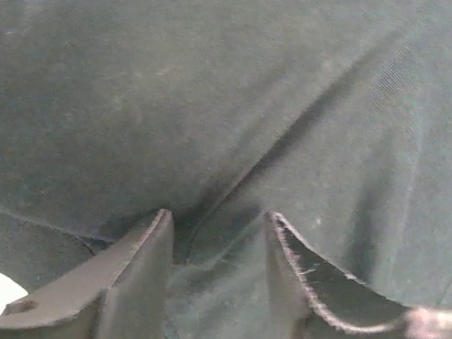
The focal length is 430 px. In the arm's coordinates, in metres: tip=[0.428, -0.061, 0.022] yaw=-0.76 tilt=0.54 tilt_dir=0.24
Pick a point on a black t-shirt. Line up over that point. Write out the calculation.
Black t-shirt: pixel (299, 68)
Going straight down, the gripper lands at: (213, 213)
Error right in the picture ≈ 0.034 m
Error up in the picture ≈ 0.048 m
Picture right, in the arm's axes = (cos(yaw), sin(yaw)) = (cos(-0.76), sin(-0.76)) = (0.725, -0.689)
Picture up, in the arm's axes = (-sin(yaw), cos(yaw)) = (0.689, 0.725)
Move = error right × picture right + error up × picture up = 0.034 × (0.725, -0.689) + 0.048 × (0.689, 0.725) = (0.058, 0.011) m
New position = tip + move = (0.428, -0.061) + (0.058, 0.011) = (0.486, -0.050) m
Length of the move = √(0.058² + 0.011²) = 0.059 m
Lined up before moving (within 0.02 m)? 0.059 ≥ 0.02, so no
